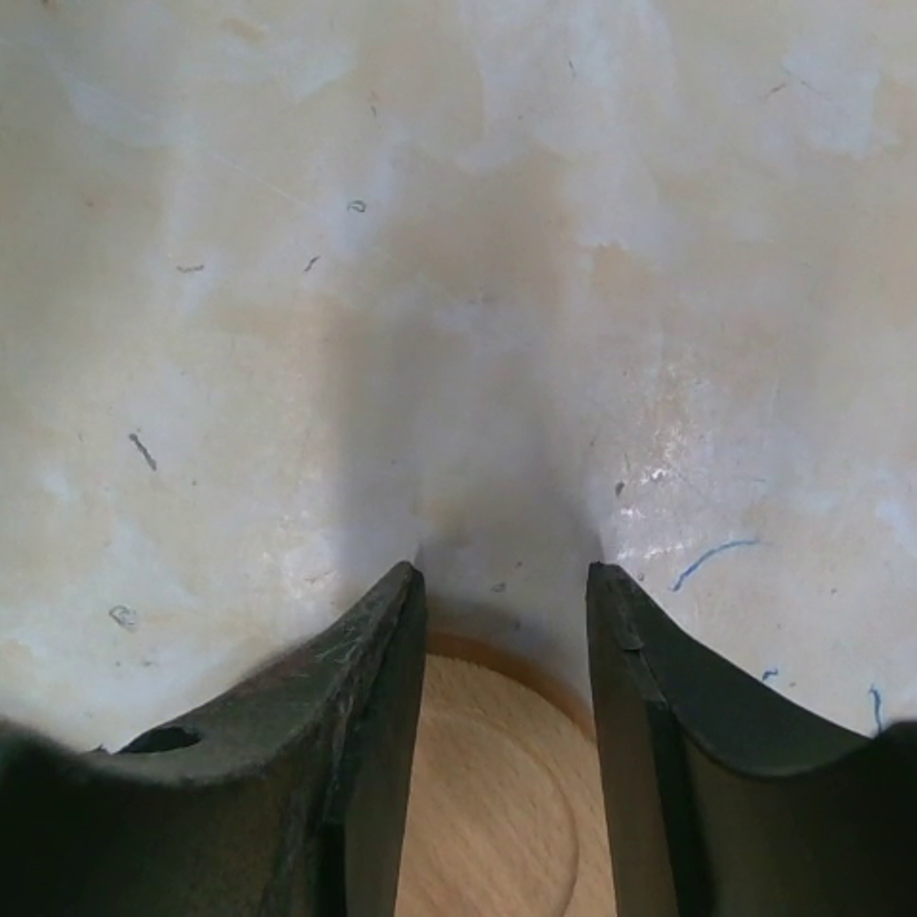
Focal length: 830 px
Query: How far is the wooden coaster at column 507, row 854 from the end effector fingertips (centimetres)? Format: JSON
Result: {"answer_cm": 5.7}
